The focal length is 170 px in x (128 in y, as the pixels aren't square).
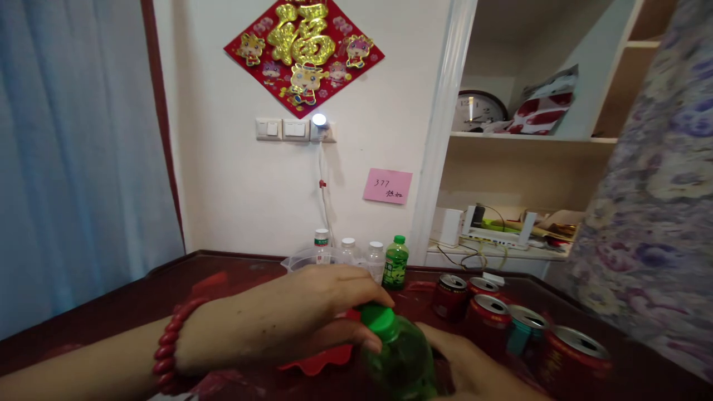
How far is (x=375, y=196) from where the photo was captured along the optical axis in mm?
582

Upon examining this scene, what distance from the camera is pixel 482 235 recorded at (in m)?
0.74

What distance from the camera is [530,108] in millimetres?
687

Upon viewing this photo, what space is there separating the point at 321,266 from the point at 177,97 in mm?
827

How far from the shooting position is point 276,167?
22.80 inches

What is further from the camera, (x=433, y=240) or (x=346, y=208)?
(x=433, y=240)

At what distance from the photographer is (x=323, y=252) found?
1.688 feet

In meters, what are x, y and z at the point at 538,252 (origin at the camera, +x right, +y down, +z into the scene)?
(0.701, 0.260, 0.657)

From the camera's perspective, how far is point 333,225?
2.021 feet

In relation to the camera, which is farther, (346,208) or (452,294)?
(346,208)

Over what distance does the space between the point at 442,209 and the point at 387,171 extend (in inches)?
11.29

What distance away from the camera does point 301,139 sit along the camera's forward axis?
1.813 feet

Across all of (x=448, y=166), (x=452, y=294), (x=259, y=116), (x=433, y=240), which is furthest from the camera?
(x=448, y=166)

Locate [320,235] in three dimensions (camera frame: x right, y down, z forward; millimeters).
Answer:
(-88, 137, 517)

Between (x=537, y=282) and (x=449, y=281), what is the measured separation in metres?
0.44

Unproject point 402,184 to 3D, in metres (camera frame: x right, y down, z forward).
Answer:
(0.169, -0.066, 0.571)

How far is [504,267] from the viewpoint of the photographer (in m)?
0.64

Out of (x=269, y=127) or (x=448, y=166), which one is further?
(x=448, y=166)

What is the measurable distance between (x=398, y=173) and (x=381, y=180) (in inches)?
2.43

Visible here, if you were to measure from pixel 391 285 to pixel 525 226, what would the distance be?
22.58 inches

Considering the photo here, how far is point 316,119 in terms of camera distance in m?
0.47

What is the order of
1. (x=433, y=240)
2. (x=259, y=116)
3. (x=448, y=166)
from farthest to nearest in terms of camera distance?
1. (x=448, y=166)
2. (x=433, y=240)
3. (x=259, y=116)

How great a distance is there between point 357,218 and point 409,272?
318mm
